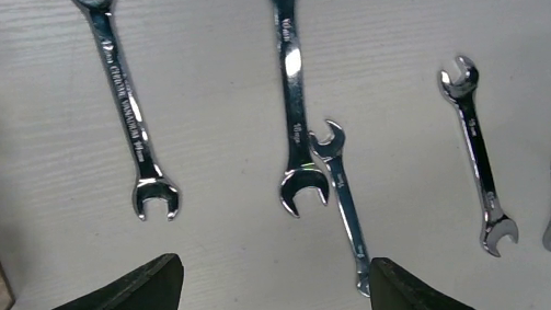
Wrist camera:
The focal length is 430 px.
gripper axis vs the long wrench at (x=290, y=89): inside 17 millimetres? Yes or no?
no
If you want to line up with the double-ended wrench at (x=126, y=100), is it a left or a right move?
left
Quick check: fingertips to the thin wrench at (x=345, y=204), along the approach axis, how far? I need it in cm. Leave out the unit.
11.6
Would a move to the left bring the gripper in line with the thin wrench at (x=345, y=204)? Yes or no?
no
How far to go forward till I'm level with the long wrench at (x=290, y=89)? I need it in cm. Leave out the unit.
15.3
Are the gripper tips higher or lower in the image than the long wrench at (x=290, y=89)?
lower
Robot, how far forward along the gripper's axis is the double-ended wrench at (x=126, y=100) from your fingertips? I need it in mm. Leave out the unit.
130
